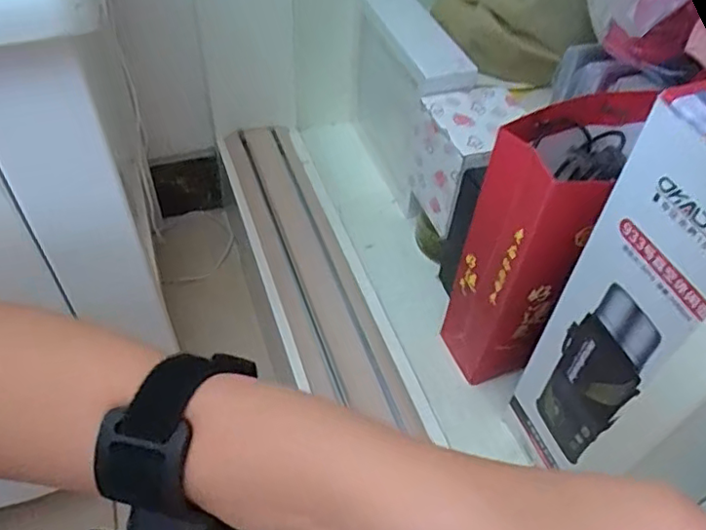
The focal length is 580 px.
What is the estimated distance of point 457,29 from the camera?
57.5cm

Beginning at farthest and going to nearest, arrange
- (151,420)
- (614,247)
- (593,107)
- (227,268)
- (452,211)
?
(227,268) → (452,211) → (593,107) → (614,247) → (151,420)

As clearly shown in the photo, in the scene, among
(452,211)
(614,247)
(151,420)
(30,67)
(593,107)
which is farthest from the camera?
(452,211)

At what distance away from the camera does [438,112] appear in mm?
518

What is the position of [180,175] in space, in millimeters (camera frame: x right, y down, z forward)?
(-221, -115, 750)

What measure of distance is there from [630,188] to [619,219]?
19 millimetres

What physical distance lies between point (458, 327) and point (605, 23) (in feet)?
0.902

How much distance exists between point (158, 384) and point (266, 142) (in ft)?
1.784

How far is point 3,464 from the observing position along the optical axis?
0.235 m

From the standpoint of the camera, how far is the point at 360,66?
0.674 m

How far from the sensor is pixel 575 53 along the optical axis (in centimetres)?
48.0

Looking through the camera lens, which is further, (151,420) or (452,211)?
(452,211)

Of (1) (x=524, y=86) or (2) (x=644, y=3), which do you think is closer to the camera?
(2) (x=644, y=3)

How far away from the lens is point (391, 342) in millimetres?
581

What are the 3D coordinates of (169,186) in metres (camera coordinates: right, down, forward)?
(-0.237, -0.101, 0.752)

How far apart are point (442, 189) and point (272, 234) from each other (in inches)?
11.12

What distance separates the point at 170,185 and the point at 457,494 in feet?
2.184

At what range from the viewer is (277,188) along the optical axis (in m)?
0.730

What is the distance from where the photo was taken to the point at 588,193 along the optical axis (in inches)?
13.90

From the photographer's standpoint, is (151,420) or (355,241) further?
(355,241)

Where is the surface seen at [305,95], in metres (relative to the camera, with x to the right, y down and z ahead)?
(-0.061, -0.218, 0.752)

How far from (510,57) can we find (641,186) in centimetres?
33.2

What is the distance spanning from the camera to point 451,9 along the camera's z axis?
0.583 m
